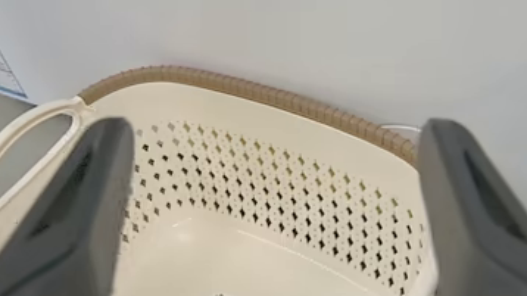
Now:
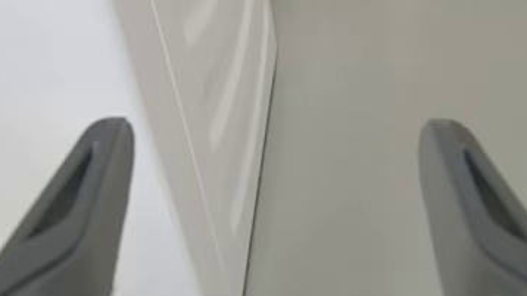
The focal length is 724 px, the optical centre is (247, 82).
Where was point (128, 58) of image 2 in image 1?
out of view
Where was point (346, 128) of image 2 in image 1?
out of view
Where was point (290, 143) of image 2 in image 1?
out of view
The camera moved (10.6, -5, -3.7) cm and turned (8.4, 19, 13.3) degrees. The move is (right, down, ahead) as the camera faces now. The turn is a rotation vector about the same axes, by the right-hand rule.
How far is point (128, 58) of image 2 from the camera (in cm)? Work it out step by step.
In image 1: out of view, so can't triangulate
Depth by eye ≈ 36.3 cm
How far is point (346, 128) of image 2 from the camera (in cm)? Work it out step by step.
In image 1: out of view, so can't triangulate
Depth by eye ≈ 76.8 cm
